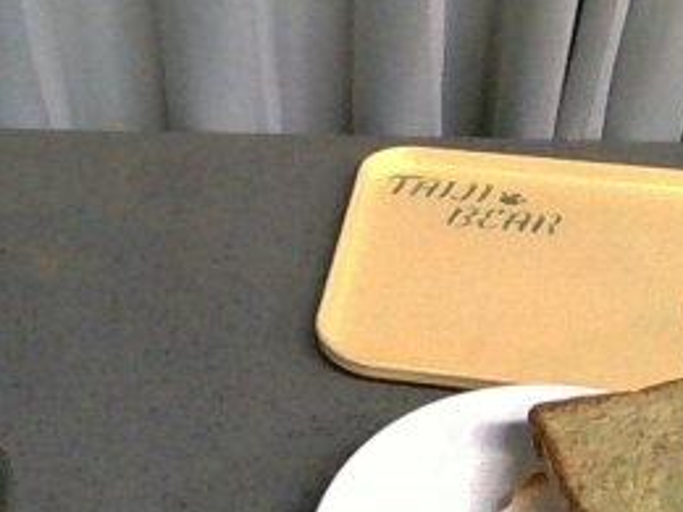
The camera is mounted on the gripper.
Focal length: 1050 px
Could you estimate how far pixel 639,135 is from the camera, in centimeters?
about 72.4 centimeters
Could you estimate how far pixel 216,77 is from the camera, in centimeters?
about 68.9 centimeters
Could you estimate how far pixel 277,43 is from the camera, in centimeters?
about 69.4 centimeters
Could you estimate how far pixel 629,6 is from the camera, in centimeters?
about 67.1 centimeters
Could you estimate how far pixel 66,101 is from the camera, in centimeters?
about 71.9 centimeters
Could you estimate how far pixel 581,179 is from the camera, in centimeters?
about 66.4 centimeters
